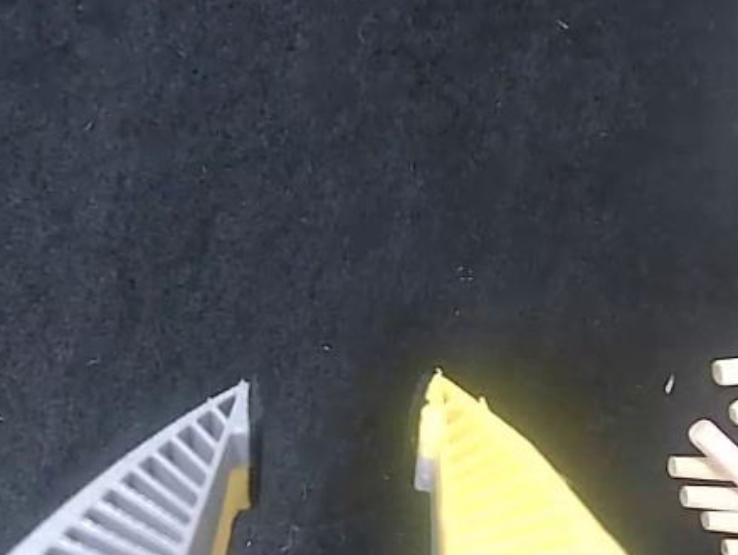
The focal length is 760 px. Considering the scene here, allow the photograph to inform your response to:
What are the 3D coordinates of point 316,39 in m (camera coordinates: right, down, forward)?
(-0.012, -0.055, 0.177)

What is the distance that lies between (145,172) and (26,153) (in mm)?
27

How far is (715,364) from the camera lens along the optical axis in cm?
17.1

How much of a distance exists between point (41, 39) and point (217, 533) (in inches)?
4.98

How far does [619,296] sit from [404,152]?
58 millimetres

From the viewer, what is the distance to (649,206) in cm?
17.5

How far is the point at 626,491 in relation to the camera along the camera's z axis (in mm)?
167

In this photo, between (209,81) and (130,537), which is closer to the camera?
(130,537)

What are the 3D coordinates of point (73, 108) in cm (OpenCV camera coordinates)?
(-6.7, -3.8, 17.2)

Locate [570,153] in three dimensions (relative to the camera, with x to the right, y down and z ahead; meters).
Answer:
(0.045, -0.028, 0.176)

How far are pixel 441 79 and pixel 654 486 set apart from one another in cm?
10.1

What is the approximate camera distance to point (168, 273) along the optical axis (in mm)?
169

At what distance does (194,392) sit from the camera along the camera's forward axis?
166 mm

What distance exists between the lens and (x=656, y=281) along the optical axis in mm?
173

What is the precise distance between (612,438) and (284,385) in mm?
72

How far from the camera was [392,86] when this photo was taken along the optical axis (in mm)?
176

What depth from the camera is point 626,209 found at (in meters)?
0.17

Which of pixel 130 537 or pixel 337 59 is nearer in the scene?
pixel 130 537

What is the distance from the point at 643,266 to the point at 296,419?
8.4cm

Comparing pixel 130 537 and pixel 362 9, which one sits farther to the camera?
pixel 362 9

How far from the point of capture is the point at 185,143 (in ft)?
0.57
